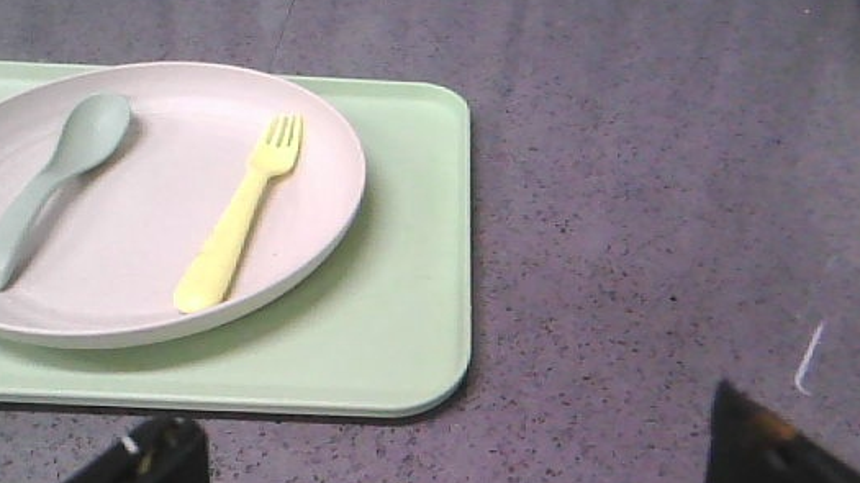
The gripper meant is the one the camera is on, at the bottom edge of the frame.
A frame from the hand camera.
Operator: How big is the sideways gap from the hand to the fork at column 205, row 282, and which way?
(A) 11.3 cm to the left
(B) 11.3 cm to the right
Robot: A
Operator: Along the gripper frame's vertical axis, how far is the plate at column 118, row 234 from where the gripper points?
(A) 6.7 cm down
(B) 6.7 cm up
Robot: A
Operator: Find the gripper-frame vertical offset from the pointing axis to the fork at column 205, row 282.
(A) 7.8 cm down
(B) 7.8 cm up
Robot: A
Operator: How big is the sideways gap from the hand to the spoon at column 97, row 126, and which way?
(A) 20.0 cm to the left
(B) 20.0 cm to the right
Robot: A
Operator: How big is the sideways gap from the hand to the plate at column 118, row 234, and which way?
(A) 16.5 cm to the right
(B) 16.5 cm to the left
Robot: B
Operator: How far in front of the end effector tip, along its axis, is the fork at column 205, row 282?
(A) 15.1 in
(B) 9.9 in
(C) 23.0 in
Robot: B
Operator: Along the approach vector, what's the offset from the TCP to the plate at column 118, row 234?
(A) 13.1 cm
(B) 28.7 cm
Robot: B
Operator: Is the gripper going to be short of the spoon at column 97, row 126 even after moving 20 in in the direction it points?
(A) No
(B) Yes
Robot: A
